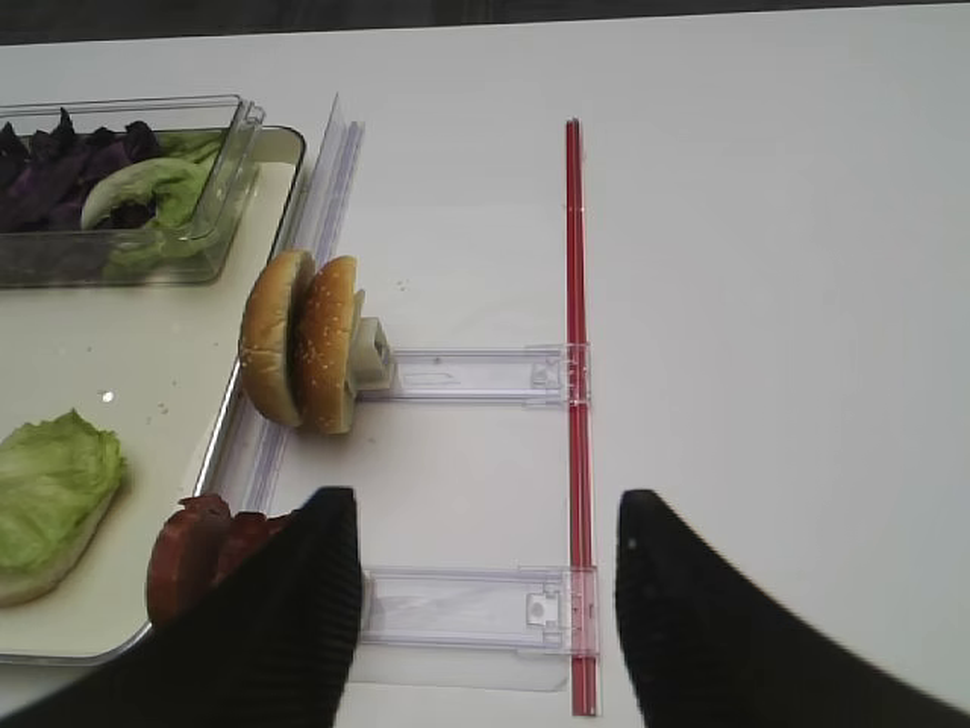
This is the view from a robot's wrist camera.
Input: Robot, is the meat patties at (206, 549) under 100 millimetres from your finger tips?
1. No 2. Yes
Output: 1. No
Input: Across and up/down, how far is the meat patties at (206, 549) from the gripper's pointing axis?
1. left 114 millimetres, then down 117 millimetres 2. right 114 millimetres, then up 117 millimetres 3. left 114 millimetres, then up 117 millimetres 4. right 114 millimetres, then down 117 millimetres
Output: 1. left 114 millimetres, then down 117 millimetres
